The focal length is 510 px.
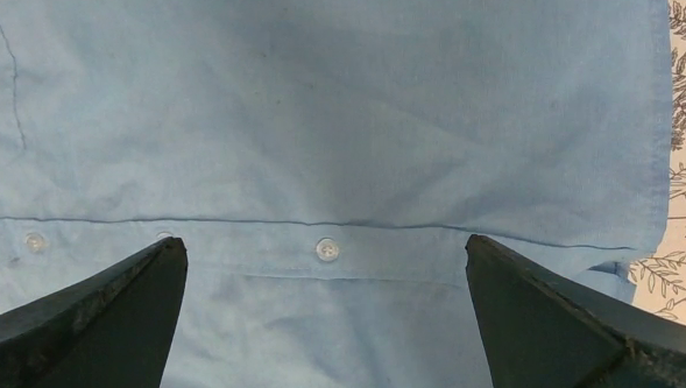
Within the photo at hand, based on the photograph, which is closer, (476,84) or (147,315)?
(147,315)

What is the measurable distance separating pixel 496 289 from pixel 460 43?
13.5 cm

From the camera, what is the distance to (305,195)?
0.256 meters

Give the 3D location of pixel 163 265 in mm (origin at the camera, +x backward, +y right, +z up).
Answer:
(-127, -46, -18)

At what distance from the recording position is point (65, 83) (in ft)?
0.845

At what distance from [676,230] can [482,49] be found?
0.398ft

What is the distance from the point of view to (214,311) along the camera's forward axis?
11.12 inches

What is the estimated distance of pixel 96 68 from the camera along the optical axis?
0.253 metres

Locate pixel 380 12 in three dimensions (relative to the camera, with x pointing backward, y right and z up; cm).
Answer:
(-22.5, 1.7, 8.1)

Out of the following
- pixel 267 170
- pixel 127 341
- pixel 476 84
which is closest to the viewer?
pixel 127 341

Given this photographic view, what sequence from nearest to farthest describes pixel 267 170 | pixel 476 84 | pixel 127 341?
pixel 127 341 < pixel 476 84 < pixel 267 170

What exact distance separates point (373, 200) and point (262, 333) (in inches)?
3.93

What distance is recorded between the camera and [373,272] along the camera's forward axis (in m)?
0.263

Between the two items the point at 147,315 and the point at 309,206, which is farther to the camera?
the point at 309,206

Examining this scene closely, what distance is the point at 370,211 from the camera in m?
0.253

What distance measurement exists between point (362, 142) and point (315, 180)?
31 millimetres

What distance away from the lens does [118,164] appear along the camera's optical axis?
26.7cm

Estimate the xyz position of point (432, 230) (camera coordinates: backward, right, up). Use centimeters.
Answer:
(-25.2, 4.4, -1.8)

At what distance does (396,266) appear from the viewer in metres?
0.260

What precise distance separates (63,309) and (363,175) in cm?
17.4

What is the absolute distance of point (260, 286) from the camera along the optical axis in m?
0.273

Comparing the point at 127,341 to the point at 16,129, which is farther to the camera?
the point at 16,129

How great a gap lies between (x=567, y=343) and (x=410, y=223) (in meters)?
0.165
